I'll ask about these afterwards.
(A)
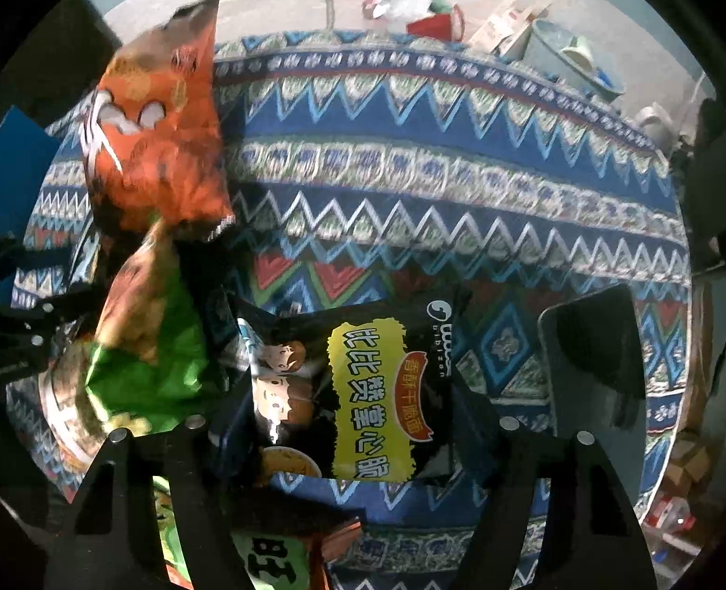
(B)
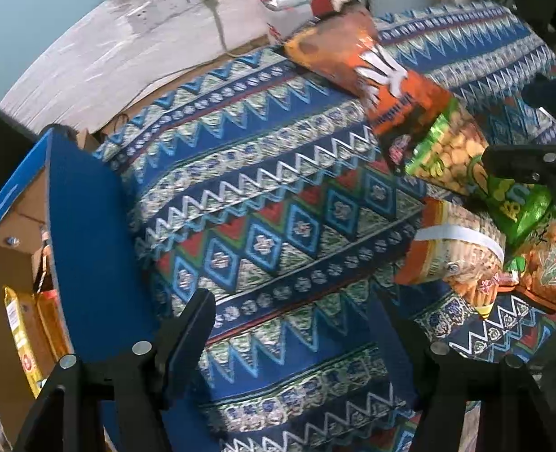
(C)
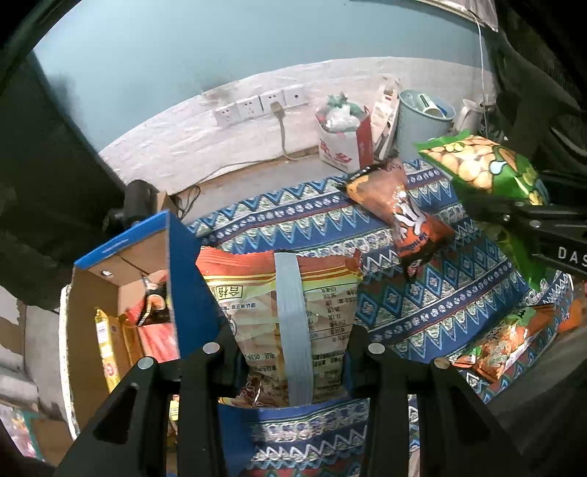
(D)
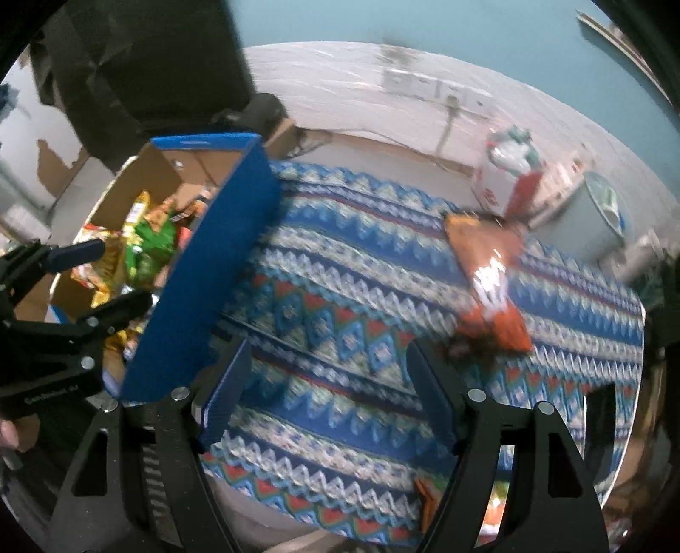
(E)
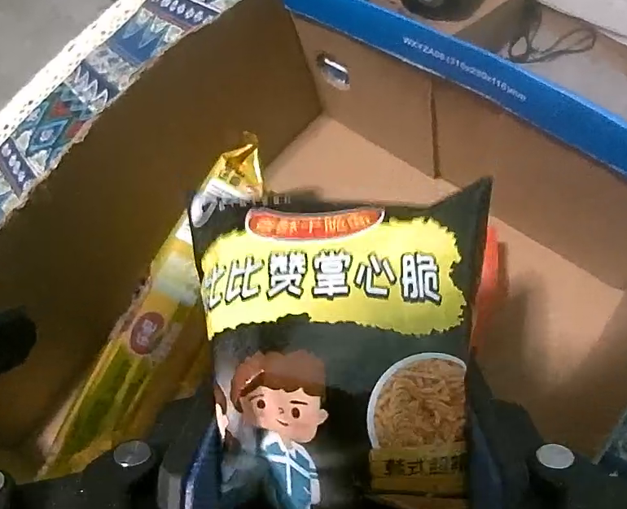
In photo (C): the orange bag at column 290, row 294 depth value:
83 mm.
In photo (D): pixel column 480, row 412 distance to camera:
62 mm.
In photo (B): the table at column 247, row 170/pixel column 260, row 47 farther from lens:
Pixel column 260, row 47.
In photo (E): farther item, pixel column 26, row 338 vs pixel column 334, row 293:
Pixel column 26, row 338.
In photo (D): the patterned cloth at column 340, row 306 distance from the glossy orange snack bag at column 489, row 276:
154 mm.
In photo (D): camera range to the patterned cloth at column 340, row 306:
278 mm.
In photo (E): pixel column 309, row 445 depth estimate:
91 mm.
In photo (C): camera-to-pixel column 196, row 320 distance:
217 mm.
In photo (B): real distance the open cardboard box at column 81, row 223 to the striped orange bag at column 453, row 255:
272 mm.
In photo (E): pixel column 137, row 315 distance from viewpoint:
206 mm.
